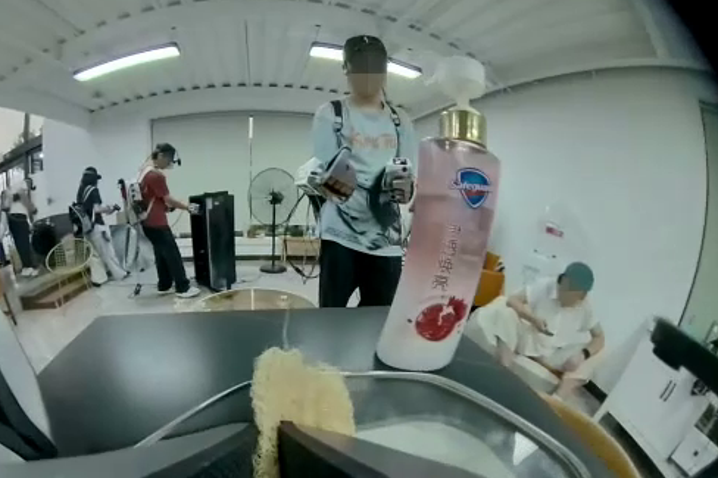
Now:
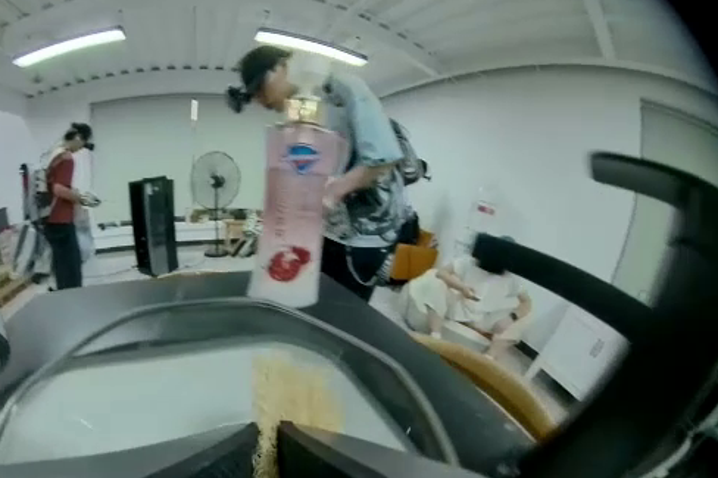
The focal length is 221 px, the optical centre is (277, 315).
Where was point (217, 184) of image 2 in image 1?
[274, 200]
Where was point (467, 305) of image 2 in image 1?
[538, 338]
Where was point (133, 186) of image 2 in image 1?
[193, 200]
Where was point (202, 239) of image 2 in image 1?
[259, 254]
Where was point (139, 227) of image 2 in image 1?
[198, 239]
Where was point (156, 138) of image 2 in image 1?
[216, 155]
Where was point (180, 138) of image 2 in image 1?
[237, 155]
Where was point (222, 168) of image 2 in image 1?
[280, 184]
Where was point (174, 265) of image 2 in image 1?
[232, 279]
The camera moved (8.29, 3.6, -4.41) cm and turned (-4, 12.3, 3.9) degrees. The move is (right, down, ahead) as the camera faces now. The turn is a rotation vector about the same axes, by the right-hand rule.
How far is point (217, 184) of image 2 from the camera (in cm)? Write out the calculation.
Match in image 1: (274, 200)
Lens distortion: too large to triangulate
Estimated depth ≈ 284.2 cm
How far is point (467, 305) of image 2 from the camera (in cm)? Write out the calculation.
Match in image 1: (538, 338)
Lens distortion: too large to triangulate
Estimated depth ≈ 131.5 cm
